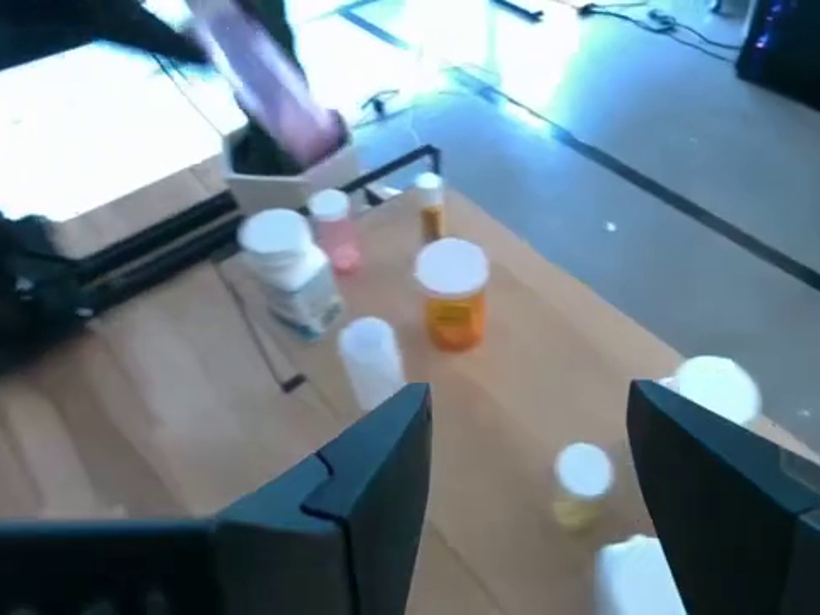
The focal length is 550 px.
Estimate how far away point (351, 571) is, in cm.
5.9
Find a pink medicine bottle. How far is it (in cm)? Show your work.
Location: (328, 204)
Opposite edges: (326, 189), (342, 271)
Size in pixels = √((342 − 326)² + (271 − 189)²) = 84 px
Actual size ≈ 6.4 cm
Distance from the camera = focal length × actual size ÷ size in pixels = 550 × 6.4 ÷ 84 = 41.9 cm
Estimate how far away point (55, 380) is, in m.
0.532
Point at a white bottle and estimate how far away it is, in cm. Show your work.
Location: (287, 258)
Opposite edges: (263, 210), (322, 331)
Size in pixels = √((322 − 263)² + (331 − 210)²) = 135 px
Actual size ≈ 8.7 cm
Distance from the camera = focal length × actual size ÷ size in pixels = 550 × 8.7 ÷ 135 = 35.4 cm
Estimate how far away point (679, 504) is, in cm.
8.5
